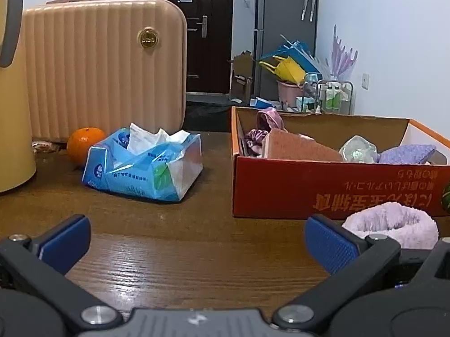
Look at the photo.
If you scatter-plot the objects' pixel coordinates on matplotlib's default y-up axes without inverting them, which of the fluffy lilac headband at <392, 224> or the pink sponge at <299, 146> is plotted lower?
(A) the fluffy lilac headband (B) the pink sponge
Answer: B
If the tissue pack at <146, 166> were knocked directly away from the pink sponge at <299, 146>, would it slide toward the left or right edge of the picture?
(A) left (B) right
Answer: A
To set a block down between the pink sponge at <299, 146> and the tissue pack at <146, 166> in the image, which side of the tissue pack at <146, 166> should it go on, left or right?
(A) right (B) left
Answer: A
To centre the pink case at <106, 68> in a zoomed-in view, which direction should the view window pan, left or right?
(A) left (B) right
Answer: A
